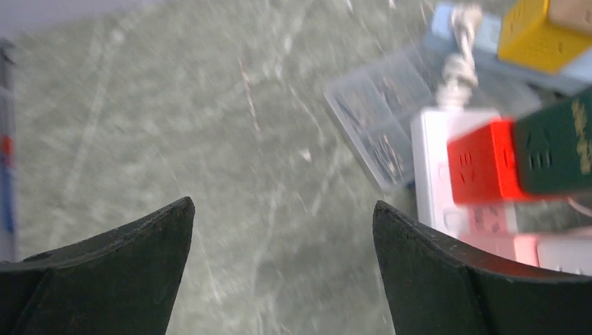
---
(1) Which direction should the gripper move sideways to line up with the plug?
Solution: right
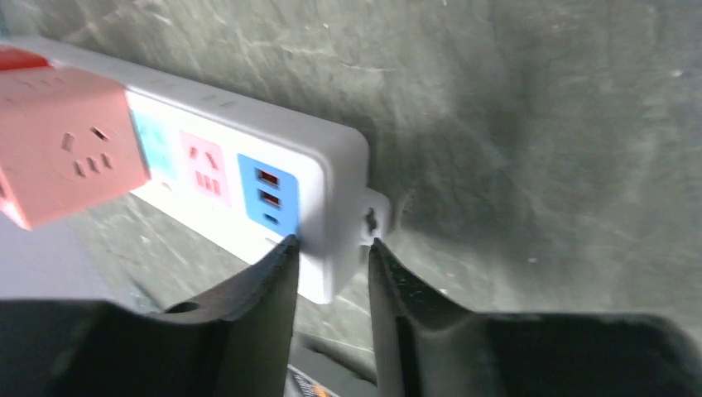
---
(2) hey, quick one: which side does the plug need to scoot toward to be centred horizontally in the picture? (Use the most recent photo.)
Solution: right
